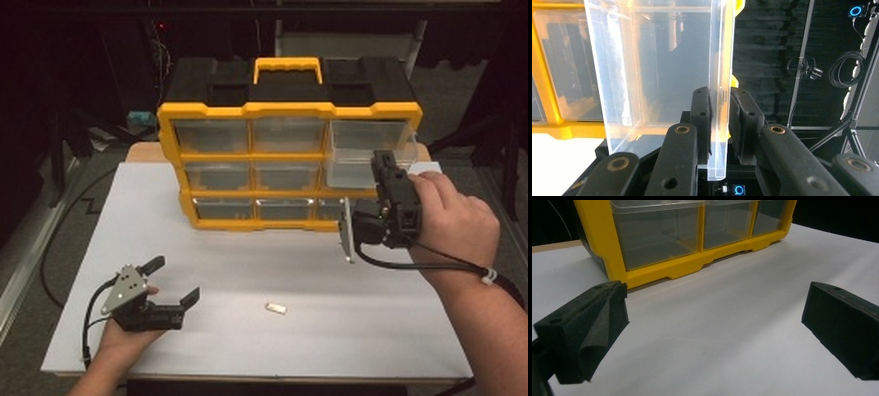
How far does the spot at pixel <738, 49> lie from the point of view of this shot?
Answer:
~6.5 ft.
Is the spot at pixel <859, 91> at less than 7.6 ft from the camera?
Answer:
Yes.
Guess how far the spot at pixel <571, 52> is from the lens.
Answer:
~0.6 ft.
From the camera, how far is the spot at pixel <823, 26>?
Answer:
~6.2 ft.
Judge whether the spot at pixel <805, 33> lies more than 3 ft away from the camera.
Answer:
Yes.
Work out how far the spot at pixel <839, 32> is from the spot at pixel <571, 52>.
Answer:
~8.0 ft.
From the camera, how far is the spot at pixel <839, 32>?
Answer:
~6.3 ft.
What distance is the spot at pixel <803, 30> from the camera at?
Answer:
~6.3 ft.
